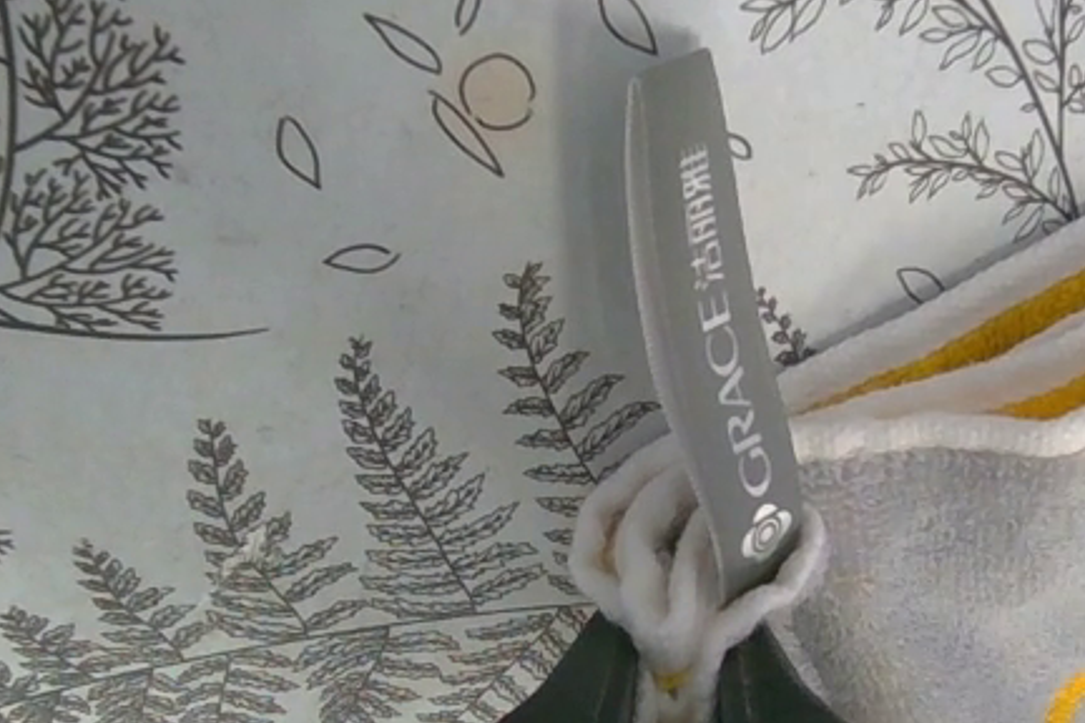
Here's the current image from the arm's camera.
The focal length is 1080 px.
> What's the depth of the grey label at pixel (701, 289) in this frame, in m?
0.118
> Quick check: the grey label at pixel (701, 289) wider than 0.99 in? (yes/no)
no
